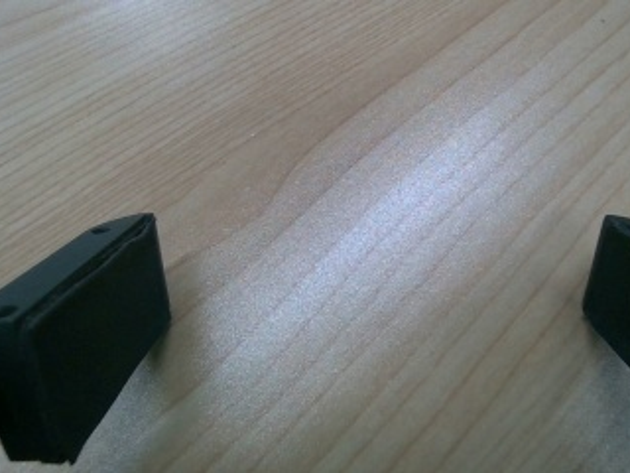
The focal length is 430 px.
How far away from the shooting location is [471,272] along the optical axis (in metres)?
0.10

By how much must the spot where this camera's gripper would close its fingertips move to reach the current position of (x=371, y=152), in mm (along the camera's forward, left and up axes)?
(1, 4, 24)

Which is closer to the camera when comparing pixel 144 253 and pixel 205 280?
pixel 144 253

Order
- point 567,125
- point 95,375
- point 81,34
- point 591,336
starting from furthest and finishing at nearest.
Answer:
point 81,34
point 567,125
point 591,336
point 95,375

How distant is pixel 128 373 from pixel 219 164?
0.186 feet

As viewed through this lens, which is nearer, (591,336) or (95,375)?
(95,375)

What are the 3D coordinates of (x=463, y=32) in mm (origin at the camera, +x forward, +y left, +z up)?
(126, -45, 62)

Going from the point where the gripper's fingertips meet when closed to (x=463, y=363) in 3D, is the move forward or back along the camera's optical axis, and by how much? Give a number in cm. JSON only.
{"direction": "back", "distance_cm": 2.0}

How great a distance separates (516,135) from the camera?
4.38 inches

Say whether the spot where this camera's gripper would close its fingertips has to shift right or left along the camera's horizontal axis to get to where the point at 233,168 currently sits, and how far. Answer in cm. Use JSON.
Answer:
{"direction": "left", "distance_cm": 4.0}

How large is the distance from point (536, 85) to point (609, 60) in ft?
0.08

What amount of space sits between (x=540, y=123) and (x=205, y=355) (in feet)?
0.34

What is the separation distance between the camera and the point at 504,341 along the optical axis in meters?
0.09

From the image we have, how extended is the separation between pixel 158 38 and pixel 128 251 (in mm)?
85

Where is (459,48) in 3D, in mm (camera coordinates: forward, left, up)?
(124, -43, 56)

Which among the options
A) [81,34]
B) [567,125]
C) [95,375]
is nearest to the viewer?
[95,375]

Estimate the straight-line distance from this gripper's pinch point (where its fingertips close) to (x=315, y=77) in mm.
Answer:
52

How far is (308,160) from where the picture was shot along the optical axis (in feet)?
0.37

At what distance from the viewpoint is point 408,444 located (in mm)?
85

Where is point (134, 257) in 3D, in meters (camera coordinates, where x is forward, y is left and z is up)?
(0.076, 0.031, -0.004)

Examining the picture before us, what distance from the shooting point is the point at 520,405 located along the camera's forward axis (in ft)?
0.28

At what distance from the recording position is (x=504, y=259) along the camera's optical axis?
0.10 m

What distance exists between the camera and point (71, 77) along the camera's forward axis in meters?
0.13

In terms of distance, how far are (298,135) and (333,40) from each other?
0.04 metres

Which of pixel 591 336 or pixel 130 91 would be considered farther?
pixel 130 91

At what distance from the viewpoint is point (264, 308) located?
9.8 cm
